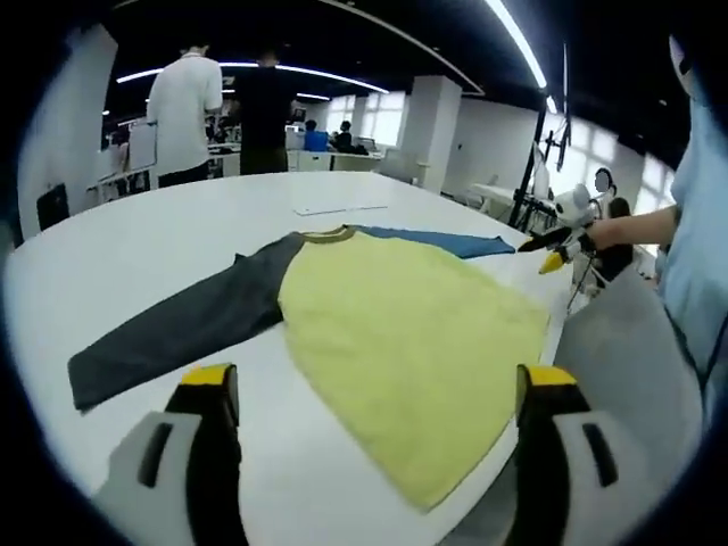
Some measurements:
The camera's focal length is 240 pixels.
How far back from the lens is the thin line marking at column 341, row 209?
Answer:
Depth: 25 inches.
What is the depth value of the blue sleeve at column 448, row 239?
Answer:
Close to 22 inches.
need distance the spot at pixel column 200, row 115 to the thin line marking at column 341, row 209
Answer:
I'd say 44 inches.
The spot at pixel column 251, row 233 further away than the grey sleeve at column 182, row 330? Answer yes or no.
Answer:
yes
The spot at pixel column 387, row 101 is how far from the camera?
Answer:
It's about 202 inches away.
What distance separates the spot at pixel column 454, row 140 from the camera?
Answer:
The depth is 181 inches.
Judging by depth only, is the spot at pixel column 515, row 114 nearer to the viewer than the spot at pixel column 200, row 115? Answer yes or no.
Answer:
no
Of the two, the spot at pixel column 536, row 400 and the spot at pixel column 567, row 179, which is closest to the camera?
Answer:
It looks like the spot at pixel column 536, row 400 is nearer.
